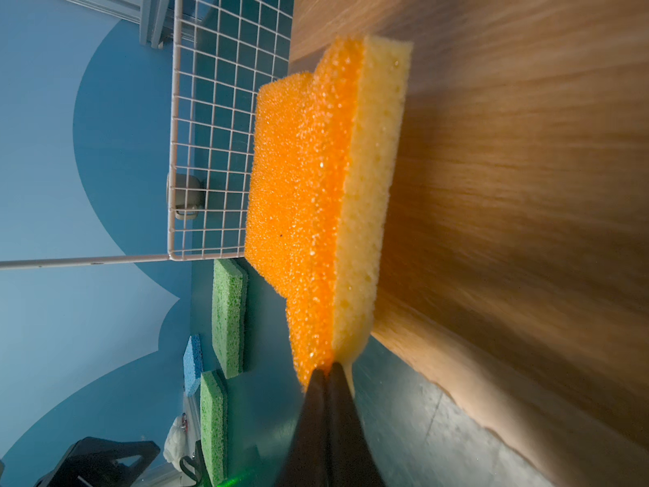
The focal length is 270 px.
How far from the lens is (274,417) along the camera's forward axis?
0.845 ft

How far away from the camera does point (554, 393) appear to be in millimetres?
75

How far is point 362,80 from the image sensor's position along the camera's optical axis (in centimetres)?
8.2

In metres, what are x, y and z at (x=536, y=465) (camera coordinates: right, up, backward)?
(0.059, -0.058, -0.081)

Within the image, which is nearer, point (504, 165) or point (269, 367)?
point (504, 165)

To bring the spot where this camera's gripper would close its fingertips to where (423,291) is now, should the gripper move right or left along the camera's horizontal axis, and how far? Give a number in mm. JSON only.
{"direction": "right", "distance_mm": 40}

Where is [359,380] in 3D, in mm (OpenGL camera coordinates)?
(20, -71, -159)

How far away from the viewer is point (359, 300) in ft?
0.310

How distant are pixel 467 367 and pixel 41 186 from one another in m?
0.710

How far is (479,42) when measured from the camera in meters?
0.083

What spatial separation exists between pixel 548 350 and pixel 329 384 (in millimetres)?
60

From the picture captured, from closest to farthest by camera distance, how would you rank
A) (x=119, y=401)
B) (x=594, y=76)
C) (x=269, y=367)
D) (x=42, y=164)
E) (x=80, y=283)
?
(x=594, y=76), (x=269, y=367), (x=42, y=164), (x=80, y=283), (x=119, y=401)

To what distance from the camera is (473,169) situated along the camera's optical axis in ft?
0.286

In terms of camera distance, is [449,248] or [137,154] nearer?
[449,248]

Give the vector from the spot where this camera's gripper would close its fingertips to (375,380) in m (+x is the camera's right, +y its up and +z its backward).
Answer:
(0.029, -0.023, -0.051)

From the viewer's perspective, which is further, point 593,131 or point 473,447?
point 473,447

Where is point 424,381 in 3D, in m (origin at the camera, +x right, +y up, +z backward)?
(0.044, -0.056, -0.123)

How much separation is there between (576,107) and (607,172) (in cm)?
1.7

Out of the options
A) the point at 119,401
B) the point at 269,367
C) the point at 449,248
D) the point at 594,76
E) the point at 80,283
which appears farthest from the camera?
the point at 119,401

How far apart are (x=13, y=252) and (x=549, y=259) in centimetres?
76.7

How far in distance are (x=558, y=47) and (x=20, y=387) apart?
901 mm

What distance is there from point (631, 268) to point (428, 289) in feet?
0.172

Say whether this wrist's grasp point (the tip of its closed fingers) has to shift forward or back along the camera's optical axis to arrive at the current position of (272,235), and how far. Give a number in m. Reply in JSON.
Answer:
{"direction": "forward", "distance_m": 0.070}

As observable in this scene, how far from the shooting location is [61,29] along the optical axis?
44.8 centimetres

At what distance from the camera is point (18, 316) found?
53.5 cm

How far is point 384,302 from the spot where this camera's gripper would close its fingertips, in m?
0.043

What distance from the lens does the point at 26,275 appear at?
522mm
